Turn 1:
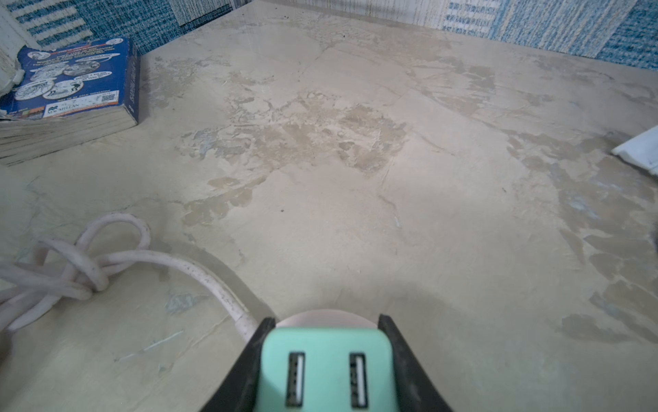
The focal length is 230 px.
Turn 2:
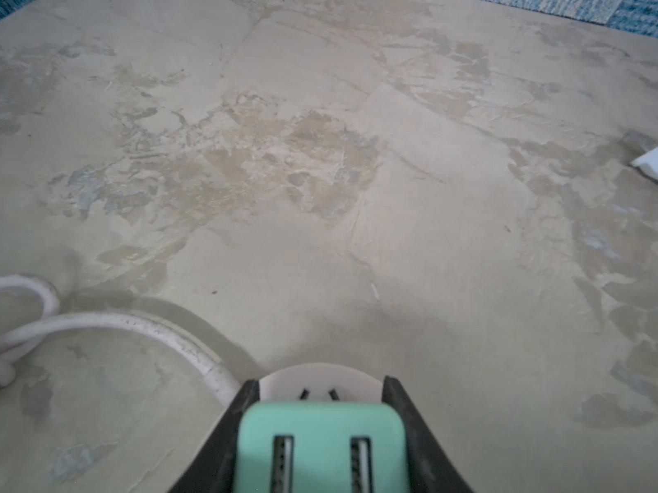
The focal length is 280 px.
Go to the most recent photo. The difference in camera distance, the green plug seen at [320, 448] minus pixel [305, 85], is -0.168 m.
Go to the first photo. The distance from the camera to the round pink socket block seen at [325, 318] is 0.115 m.
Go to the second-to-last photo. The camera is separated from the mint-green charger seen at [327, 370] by 0.067 m.
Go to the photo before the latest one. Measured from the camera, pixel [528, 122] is 0.229 m away.
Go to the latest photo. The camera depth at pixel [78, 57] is 0.250 m.
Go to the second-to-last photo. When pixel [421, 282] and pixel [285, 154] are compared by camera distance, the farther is pixel [285, 154].
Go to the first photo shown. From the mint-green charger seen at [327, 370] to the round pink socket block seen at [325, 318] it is 0.049 m.
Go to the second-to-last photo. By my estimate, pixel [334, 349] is 0.071 m from the camera.
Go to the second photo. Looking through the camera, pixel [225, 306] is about 0.153 m away.
